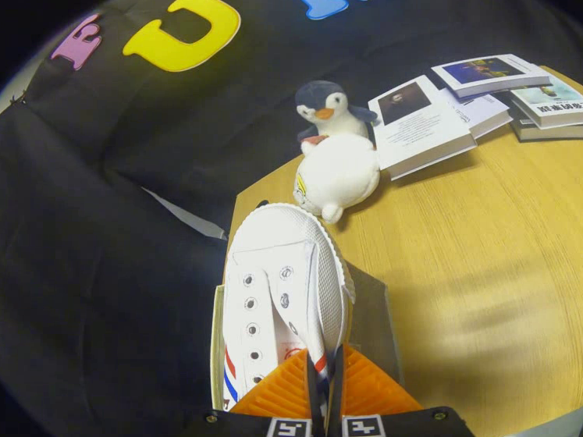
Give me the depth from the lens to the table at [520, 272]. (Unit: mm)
224 millimeters.
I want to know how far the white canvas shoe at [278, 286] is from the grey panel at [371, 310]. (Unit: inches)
7.1 inches.
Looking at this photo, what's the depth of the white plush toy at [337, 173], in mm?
427 millimeters.
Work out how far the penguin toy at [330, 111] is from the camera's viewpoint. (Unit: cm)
45.1 centimeters.
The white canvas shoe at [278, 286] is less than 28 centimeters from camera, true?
Yes.
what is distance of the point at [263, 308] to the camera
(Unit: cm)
14.7 centimeters.
